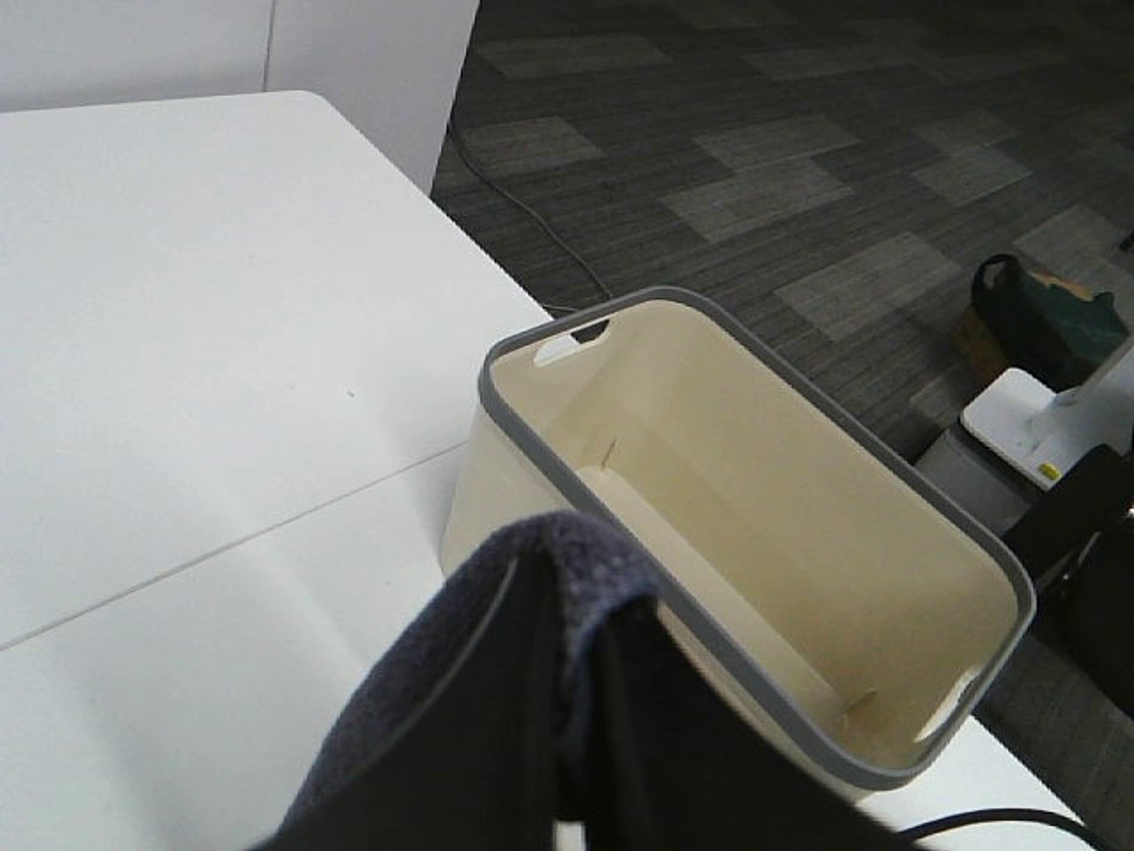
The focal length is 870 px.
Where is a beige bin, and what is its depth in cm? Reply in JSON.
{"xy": [840, 601], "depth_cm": 70.9}
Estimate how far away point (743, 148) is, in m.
3.39
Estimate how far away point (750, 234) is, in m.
2.92
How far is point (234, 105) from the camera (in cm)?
110.6
